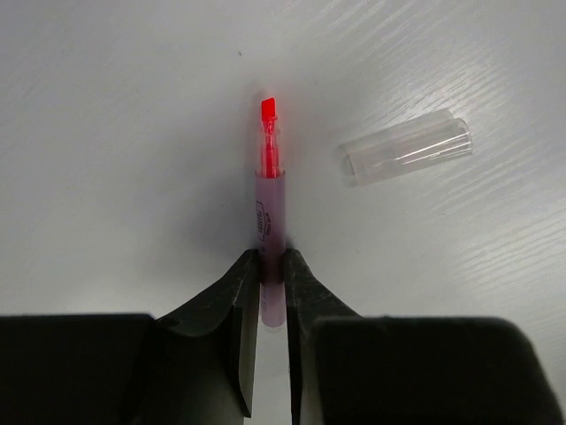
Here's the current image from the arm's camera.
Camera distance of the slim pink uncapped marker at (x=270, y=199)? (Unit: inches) Looking through the camera, the slim pink uncapped marker at (x=270, y=199) is about 4.9 inches away.
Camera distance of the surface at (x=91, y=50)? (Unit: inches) Looking through the camera, the surface at (x=91, y=50) is about 4.1 inches away.
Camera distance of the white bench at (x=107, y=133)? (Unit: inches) Looking through the camera, the white bench at (x=107, y=133) is about 4.6 inches away.
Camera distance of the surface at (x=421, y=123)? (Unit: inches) Looking through the camera, the surface at (x=421, y=123) is about 4.5 inches away.
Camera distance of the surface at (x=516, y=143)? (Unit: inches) Looking through the camera, the surface at (x=516, y=143) is about 4.6 inches away.
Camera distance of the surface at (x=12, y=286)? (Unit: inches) Looking through the camera, the surface at (x=12, y=286) is about 6.1 inches away.
